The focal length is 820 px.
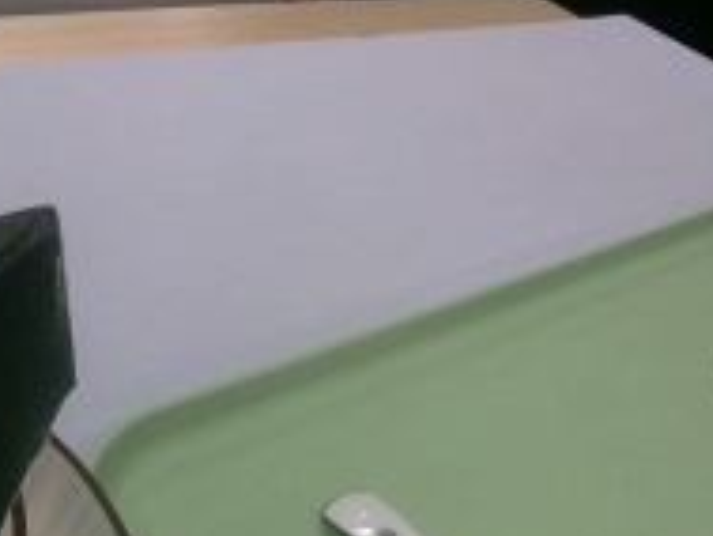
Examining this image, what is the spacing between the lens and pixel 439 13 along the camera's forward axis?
0.644 metres

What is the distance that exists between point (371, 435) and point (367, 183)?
0.490ft

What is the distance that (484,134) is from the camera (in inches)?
17.47

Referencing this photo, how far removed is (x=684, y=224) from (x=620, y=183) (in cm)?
5.1

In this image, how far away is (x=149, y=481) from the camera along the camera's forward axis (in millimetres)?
226

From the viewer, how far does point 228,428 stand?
24.7cm

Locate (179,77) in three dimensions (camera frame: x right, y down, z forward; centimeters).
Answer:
(-9.2, -9.9, 41.3)

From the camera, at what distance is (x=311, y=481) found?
24.0 cm

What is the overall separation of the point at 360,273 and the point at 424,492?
10.1cm

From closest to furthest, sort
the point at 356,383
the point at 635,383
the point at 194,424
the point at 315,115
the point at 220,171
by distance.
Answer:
the point at 194,424 → the point at 356,383 → the point at 635,383 → the point at 220,171 → the point at 315,115

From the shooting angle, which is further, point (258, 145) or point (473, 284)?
point (258, 145)

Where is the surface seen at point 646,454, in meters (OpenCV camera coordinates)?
(0.096, 0.061, 0.281)

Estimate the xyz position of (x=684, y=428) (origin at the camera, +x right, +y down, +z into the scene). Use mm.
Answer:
(115, 56, 297)

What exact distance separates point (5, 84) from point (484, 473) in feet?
0.901

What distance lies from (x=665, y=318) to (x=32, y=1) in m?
1.399

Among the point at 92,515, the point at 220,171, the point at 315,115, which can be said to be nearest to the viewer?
the point at 92,515

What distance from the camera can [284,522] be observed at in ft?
0.747

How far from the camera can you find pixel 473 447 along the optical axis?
0.868 feet

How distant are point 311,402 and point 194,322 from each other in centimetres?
5.0

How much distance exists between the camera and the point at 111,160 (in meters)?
0.342

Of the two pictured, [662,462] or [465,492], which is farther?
[662,462]

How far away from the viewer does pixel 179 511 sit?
222mm
